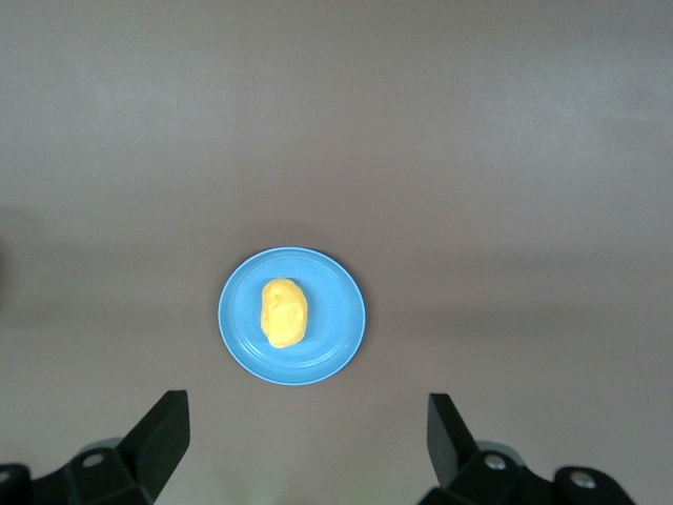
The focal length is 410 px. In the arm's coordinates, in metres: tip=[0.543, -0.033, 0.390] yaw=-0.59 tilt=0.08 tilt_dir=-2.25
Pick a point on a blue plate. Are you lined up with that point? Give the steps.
Blue plate: pixel (334, 326)
Going straight down, the gripper lands at: (329, 241)
Error right in the picture ≈ 0.005 m
Error up in the picture ≈ -0.117 m
Picture right, in the arm's axes = (cos(yaw), sin(yaw)) = (cos(-0.59), sin(-0.59)) = (0.831, -0.556)
Picture up, in the arm's axes = (-sin(yaw), cos(yaw)) = (0.556, 0.831)
Move = error right × picture right + error up × picture up = 0.005 × (0.831, -0.556) + (-0.117) × (0.556, 0.831) = (-0.061, -0.100) m
New position = tip + move = (0.543, -0.033) + (-0.061, -0.100) = (0.482, -0.133) m
Distance to move = √((-0.061)² + (-0.100)²) = 0.117 m
Lined up (within 0.02 m)? 0.117 ≥ 0.02, so no
